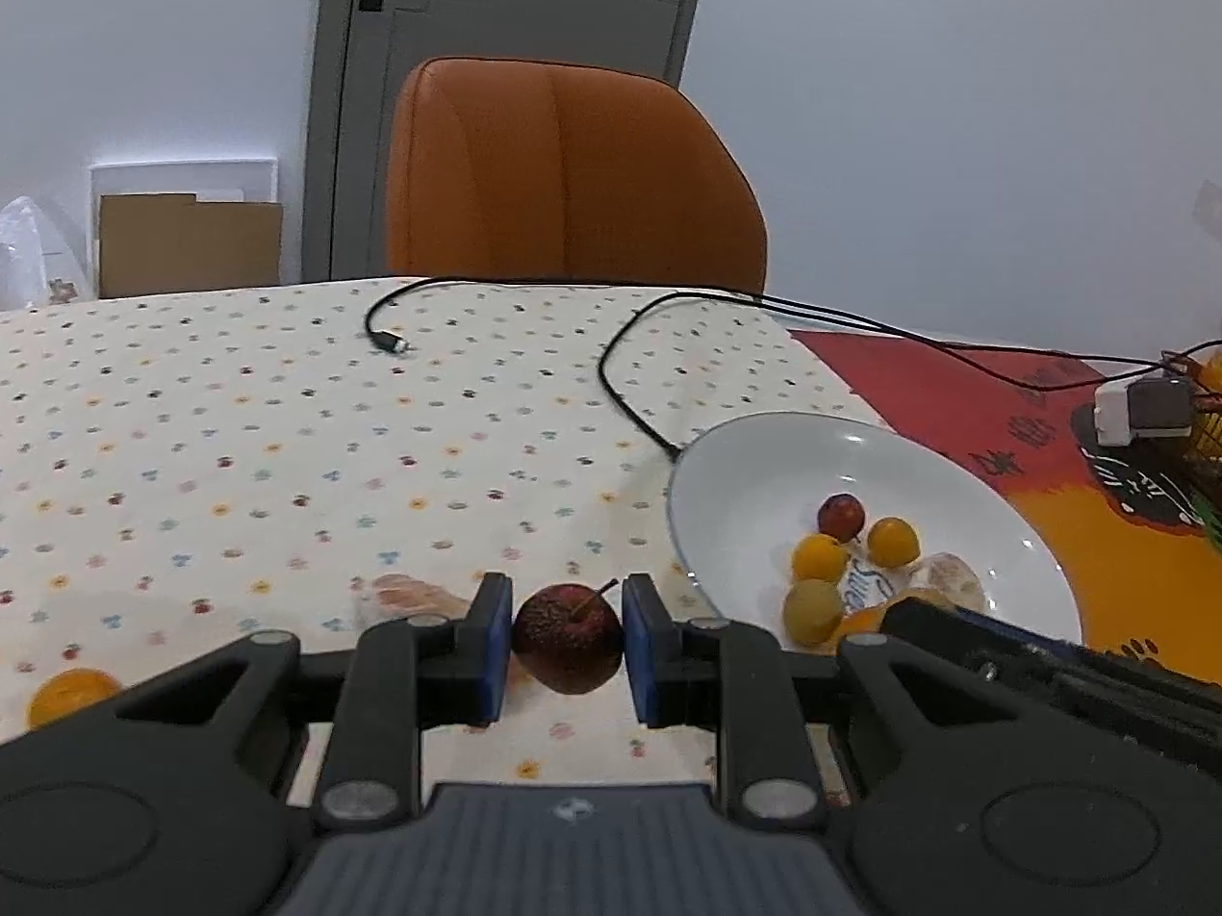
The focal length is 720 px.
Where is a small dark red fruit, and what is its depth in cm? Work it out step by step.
Pixel: (567, 638)
Opposite edges: (567, 584), (567, 695)
Apparent size = 695 - 584 = 111 px
Actual size ≈ 2.1 cm
Distance = focal length × actual size / apparent size = 720 × 2.1 / 111 = 13.6 cm
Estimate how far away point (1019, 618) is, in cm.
27.5
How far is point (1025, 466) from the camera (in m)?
0.444
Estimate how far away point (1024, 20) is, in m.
0.719
